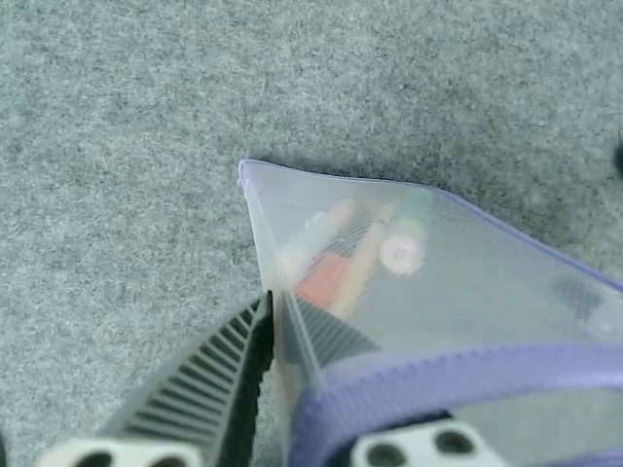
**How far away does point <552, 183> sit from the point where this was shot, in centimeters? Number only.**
29.5

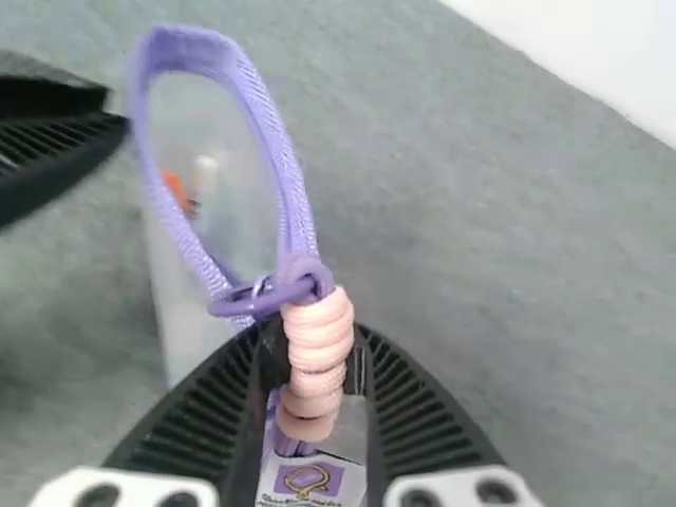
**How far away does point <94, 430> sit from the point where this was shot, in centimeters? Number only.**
28.2

